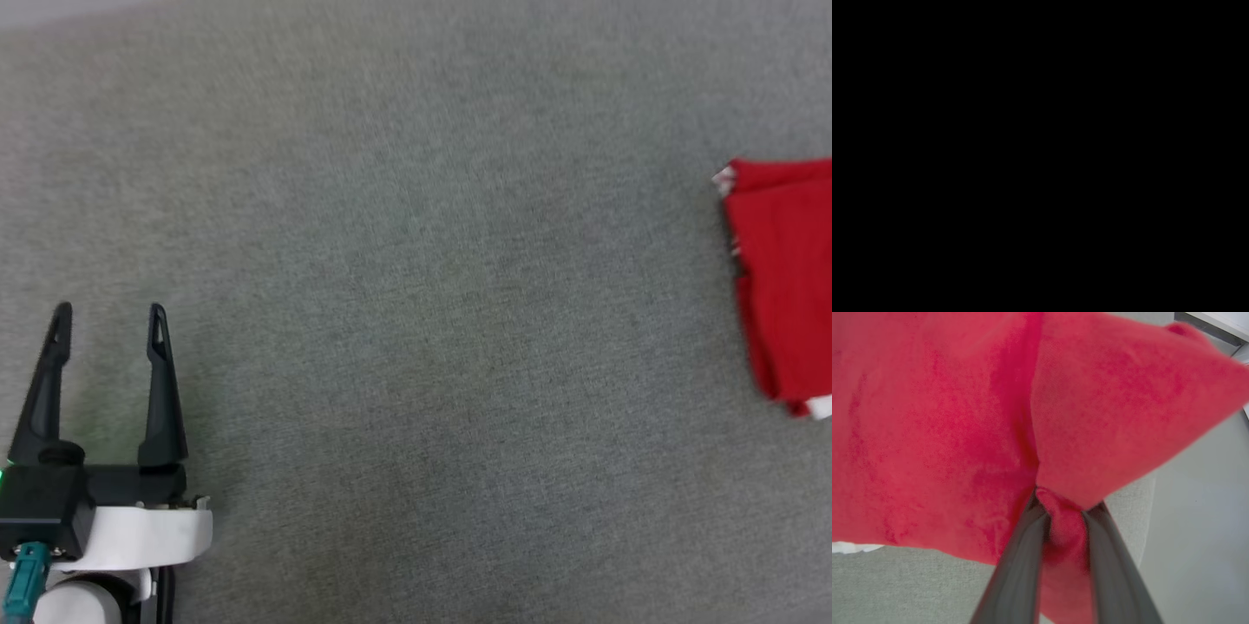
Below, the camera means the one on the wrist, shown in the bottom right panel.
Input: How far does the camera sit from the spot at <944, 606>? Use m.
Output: 0.178m
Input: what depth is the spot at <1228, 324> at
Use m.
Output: 0.559m
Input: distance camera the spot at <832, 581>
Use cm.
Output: 15.5cm
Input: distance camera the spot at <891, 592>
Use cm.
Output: 16.6cm
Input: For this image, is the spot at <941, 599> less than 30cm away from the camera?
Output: Yes
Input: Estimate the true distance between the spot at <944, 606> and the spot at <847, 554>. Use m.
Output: 0.080m
